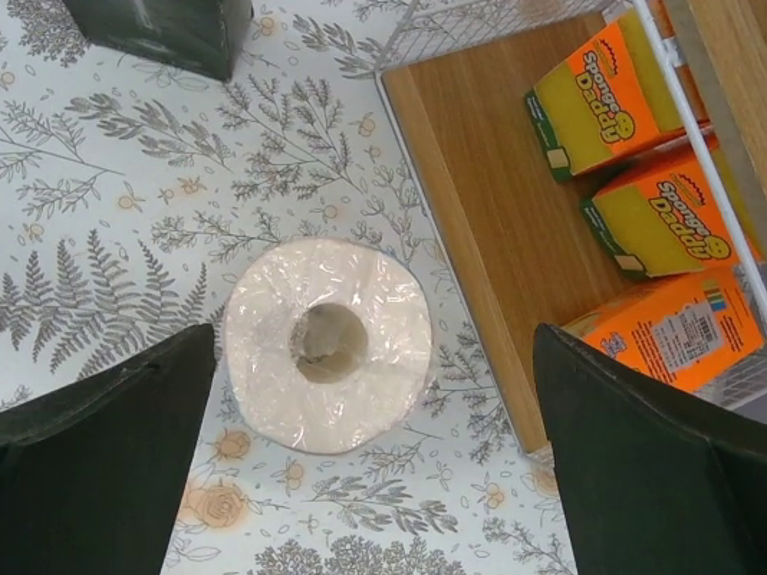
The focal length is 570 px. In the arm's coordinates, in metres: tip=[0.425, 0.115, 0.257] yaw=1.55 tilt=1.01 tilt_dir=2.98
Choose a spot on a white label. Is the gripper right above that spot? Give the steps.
White label: pixel (687, 335)
Going straight down, the gripper lands at: (315, 334)
Offset right in the picture ≈ 0.256 m
Offset up in the picture ≈ -0.002 m
Picture right, in the arm's axes = (cos(yaw), sin(yaw)) = (cos(1.55), sin(1.55)) = (0.021, 1.000)
Picture up, in the arm's axes = (-sin(yaw), cos(yaw)) = (-1.000, 0.021)
Move = offset right × picture right + offset up × picture up = 0.256 × (0.021, 1.000) + (-0.002) × (-1.000, 0.021) = (0.007, 0.256) m
Target = tip + move = (0.425, 0.115) + (0.007, 0.256) = (0.432, 0.371) m
Length of the move = √(0.007² + 0.256²) = 0.256 m
Lined up (within 0.02 m)? 0.256 ≥ 0.02, so no
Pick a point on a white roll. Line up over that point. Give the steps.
White roll: pixel (326, 332)
Going straight down, the gripper lands at: (315, 334)
Offset right in the picture ≈ 0.006 m
Offset up in the picture ≈ 0.000 m
Picture right, in the arm's axes = (cos(yaw), sin(yaw)) = (cos(1.55), sin(1.55)) = (0.021, 1.000)
Picture up, in the arm's axes = (-sin(yaw), cos(yaw)) = (-1.000, 0.021)
Move = offset right × picture right + offset up × picture up = 0.006 × (0.021, 1.000) + 0.000 × (-1.000, 0.021) = (0.000, 0.006) m
Target = tip + move = (0.425, 0.115) + (0.000, 0.006) = (0.425, 0.121) m
Length of the move = √(0.000² + 0.006²) = 0.006 m
Lined up before the move (within 0.02 m)? 0.006 < 0.02, so yes
